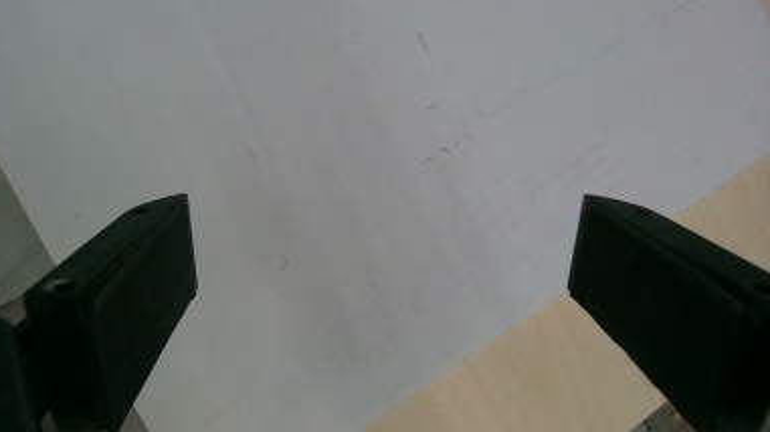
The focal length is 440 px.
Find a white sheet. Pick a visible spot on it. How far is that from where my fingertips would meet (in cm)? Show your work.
Where the fingertips would meet: pixel (375, 215), depth ≈ 11.2 cm
White sheet: pixel (338, 130), depth ≈ 25.5 cm
Forward = object depth - fingertip depth = 25.5 - 11.2 = 14.3 cm
Right of the fingertips ≈ -1.0 cm
Down from the fingertips ≈ -4.1 cm
Distance = sqrt(forward^2 + right^2 + down^2) = sqrt(14.3^2 + (-1.0)^2 + (-4.1)^2) = 14.9 cm
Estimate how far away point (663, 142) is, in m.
0.30
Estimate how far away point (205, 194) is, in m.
0.24
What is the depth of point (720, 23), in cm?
31.9
